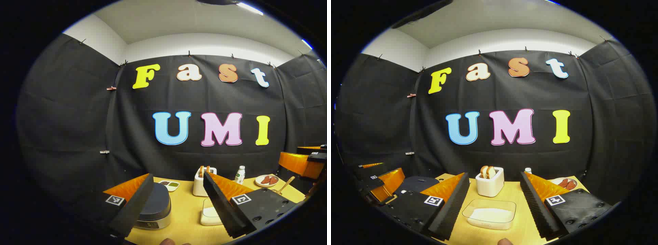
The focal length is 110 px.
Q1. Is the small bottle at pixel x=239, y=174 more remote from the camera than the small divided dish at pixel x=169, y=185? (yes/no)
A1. No.

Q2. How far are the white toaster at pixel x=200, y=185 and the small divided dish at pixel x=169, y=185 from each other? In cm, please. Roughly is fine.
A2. 30 cm.

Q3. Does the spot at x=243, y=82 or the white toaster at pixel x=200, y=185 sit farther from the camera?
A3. The spot at x=243, y=82.

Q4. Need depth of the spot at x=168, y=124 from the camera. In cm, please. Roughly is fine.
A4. 94 cm.

